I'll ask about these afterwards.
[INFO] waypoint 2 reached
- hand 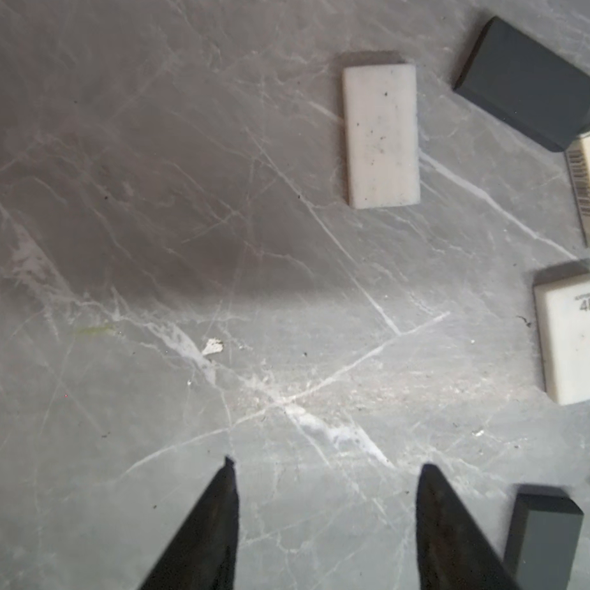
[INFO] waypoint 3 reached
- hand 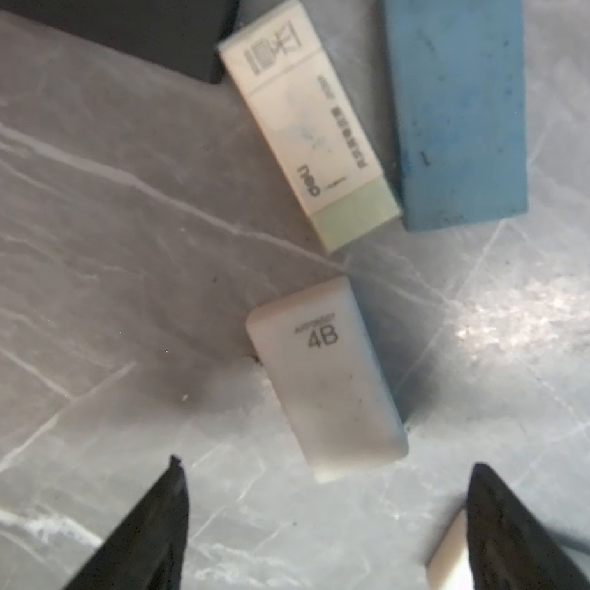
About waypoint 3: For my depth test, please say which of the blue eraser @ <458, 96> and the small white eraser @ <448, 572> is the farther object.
the small white eraser
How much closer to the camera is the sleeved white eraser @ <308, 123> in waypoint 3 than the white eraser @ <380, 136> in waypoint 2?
6.5 cm
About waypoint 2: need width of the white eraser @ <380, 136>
2.5 cm
